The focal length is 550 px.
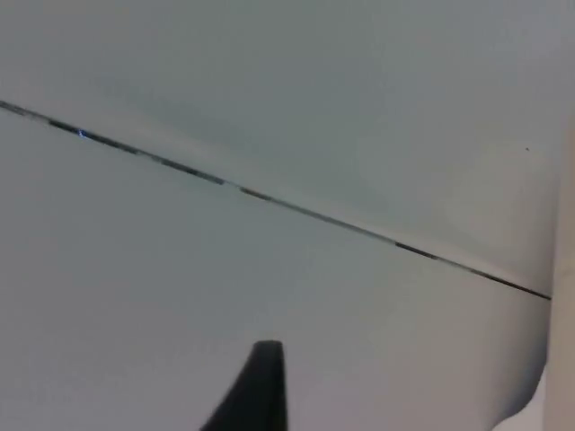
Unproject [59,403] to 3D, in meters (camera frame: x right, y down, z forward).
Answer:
(-0.124, 0.096, 0.298)

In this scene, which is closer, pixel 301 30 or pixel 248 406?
pixel 248 406

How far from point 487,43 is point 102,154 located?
303mm

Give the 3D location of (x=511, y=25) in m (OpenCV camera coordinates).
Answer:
(0.173, -0.157, 0.437)

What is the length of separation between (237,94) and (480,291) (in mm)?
278

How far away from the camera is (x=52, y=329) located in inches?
11.41

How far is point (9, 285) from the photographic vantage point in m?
0.275

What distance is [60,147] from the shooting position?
0.277m

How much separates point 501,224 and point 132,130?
322 mm

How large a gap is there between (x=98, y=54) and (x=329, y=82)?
145mm

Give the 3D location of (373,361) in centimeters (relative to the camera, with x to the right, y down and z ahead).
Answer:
(6.3, 10.4, 42.2)

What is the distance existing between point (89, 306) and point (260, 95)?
0.156m

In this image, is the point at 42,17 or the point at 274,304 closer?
the point at 42,17

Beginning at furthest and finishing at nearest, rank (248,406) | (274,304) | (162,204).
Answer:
(274,304) > (162,204) > (248,406)

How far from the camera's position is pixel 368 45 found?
1.212ft

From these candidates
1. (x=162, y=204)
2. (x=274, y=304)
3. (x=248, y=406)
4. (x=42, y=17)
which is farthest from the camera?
(x=274, y=304)

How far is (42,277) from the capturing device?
283mm

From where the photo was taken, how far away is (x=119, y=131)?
29.1cm

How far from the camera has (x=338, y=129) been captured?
0.368 meters

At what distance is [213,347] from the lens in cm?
34.4

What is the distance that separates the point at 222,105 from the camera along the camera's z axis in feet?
1.054

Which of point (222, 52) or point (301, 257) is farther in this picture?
point (301, 257)

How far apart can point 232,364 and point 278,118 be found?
15.8 centimetres
